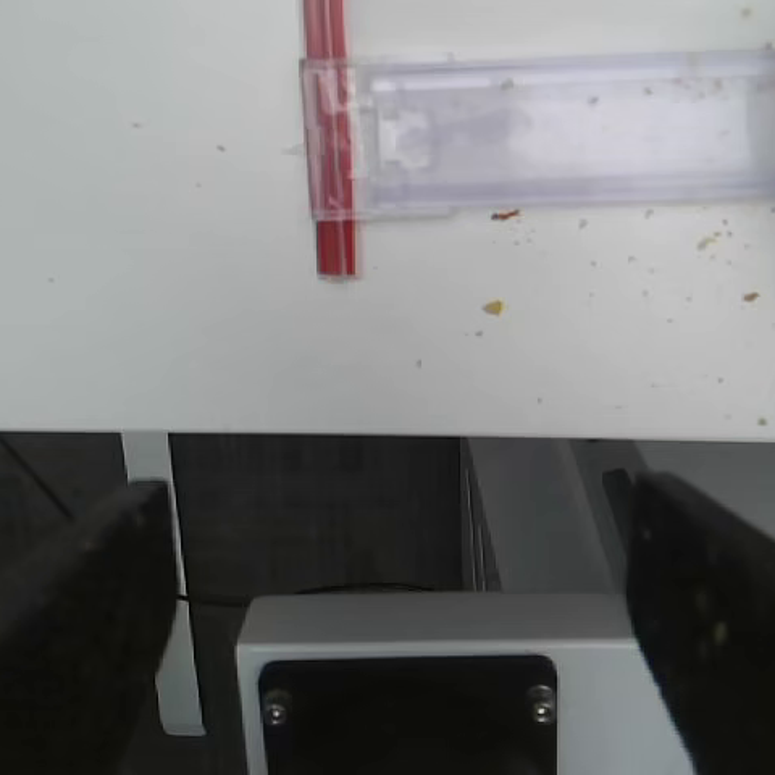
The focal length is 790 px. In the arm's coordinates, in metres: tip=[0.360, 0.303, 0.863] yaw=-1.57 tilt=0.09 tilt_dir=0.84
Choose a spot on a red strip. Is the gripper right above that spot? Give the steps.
Red strip: at (343, 251)
Spot straight below the gripper: (421, 336)
Offset right in the picture ≈ -0.021 m
Offset up in the picture ≈ 0.024 m
Picture right, in the arm's axes = (cos(yaw), sin(yaw)) = (cos(-1.57), sin(-1.57)) = (0.001, -1.000)
Picture up, in the arm's axes = (-sin(yaw), cos(yaw)) = (1.000, 0.001)
Move = offset right × picture right + offset up × picture up = -0.021 × (0.001, -1.000) + 0.024 × (1.000, 0.001) = (0.024, 0.021) m
Target = tip + move = (0.360, 0.303) + (0.024, 0.021) = (0.384, 0.324) m
Length of the move = √(0.024² + 0.021²) = 0.032 m
Lined up (within 0.02 m)? 0.032 ≥ 0.02, so no
